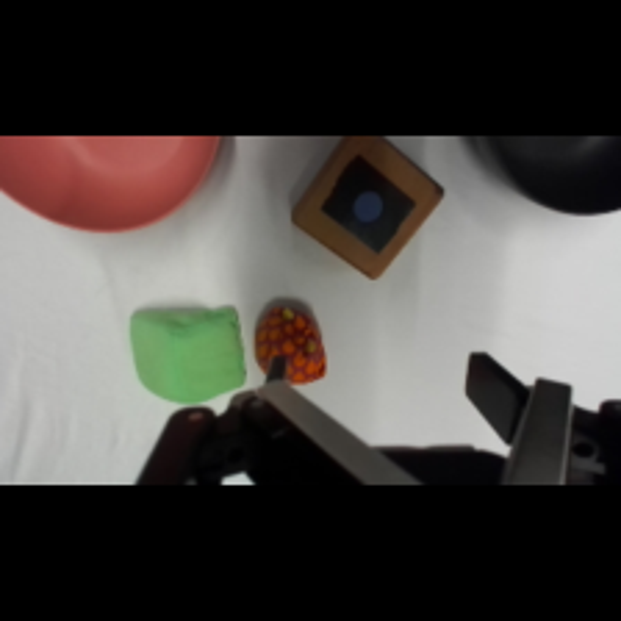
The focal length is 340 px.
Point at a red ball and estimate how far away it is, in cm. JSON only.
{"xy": [289, 342], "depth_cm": 28.9}
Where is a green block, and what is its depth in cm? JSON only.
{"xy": [189, 353], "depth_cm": 29.3}
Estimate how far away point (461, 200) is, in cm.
29.6
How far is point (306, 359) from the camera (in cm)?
29.1
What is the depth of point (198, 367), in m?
0.301
